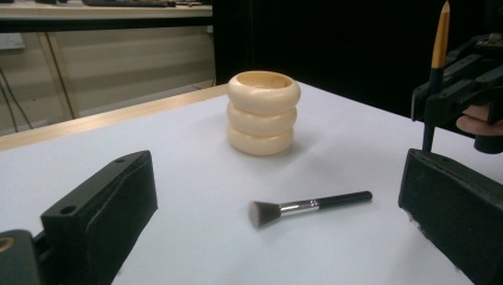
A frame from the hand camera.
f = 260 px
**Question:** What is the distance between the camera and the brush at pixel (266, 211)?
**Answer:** approximately 10.1 in

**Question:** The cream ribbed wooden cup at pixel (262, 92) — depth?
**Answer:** approximately 12.5 in

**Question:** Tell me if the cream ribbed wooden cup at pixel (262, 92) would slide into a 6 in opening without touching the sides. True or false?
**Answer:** true

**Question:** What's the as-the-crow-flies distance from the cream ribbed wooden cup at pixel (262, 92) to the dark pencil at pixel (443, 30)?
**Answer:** approximately 7.4 in

